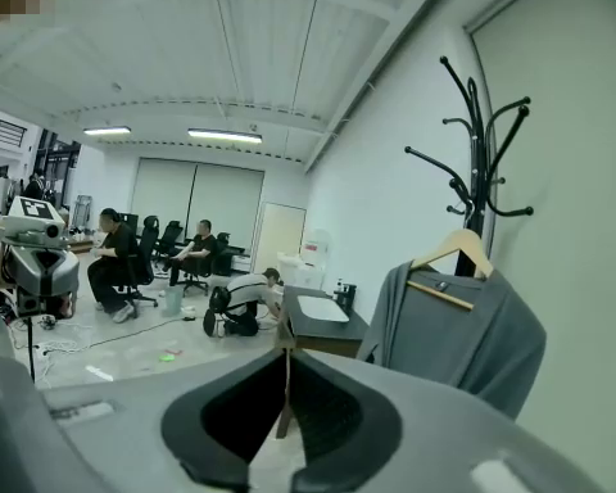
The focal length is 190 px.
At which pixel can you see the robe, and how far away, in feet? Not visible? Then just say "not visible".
column 461, row 334, 1.0 feet
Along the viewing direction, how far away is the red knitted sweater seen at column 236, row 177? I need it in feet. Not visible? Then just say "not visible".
not visible
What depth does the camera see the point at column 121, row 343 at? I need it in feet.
3.8
